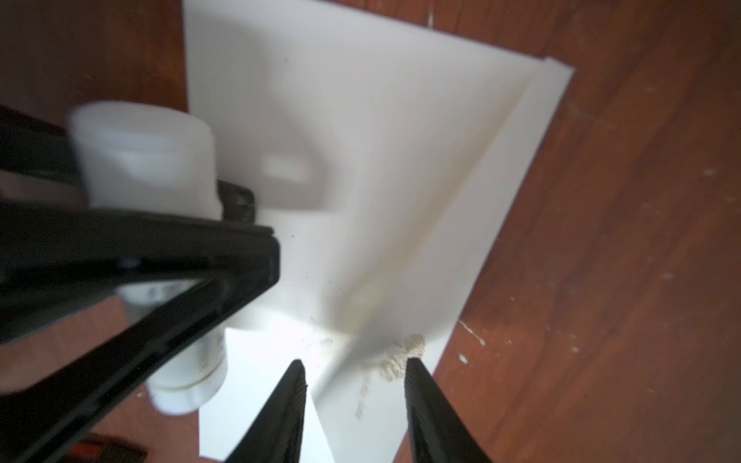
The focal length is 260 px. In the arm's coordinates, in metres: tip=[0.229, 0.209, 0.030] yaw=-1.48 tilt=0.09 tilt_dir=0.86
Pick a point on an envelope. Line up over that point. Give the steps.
Envelope: at (381, 140)
Going straight down, the gripper lands at: (355, 330)
Error right in the picture ≈ 0.008 m
Error up in the picture ≈ 0.075 m
Picture right, in the arm's axes = (cos(yaw), sin(yaw)) = (cos(-1.48), sin(-1.48)) = (0.091, -0.996)
Picture up, in the arm's axes = (-sin(yaw), cos(yaw)) = (0.996, 0.091)
Move = error right · picture right + error up · picture up = 0.008 · (0.091, -0.996) + 0.075 · (0.996, 0.091) = (0.075, -0.001) m
Goal = tip + move = (0.229, 0.209) + (0.075, -0.001) = (0.304, 0.208) m
Distance to move = √(0.075² + (-0.001)²) = 0.075 m
Lined up to begin with (within 0.02 m)? 0.075 ≥ 0.02, so no
